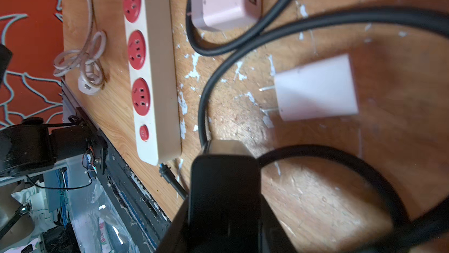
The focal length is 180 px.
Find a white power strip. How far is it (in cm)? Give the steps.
Position in the image: (149, 54)
Edges: (128, 54), (173, 50)
Apparent size = sqrt((173 - 128)^2 + (54 - 50)^2) = 45 px
True size: about 4.7 cm
Depth = focal length * true size / apparent size = 180 * 4.7 / 45 = 18.8 cm
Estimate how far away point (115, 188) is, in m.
0.35
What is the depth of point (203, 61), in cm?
16.8
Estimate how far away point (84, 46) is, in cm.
32.4
